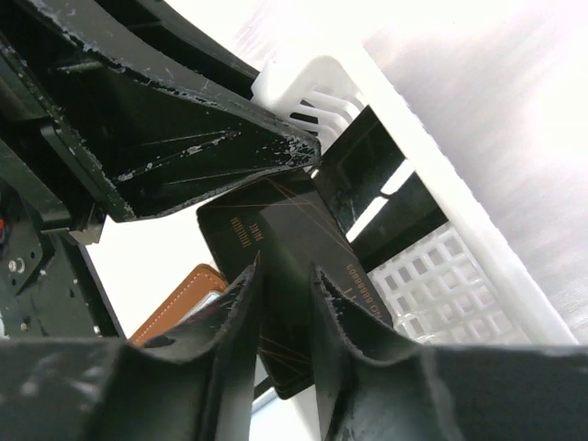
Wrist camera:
Operator: how much distance between gripper fingers and the black credit card at x=285, y=248
Reply in plain English.
Robot: Right now, the black credit card at x=285, y=248 is 0.010 m from the gripper tips.
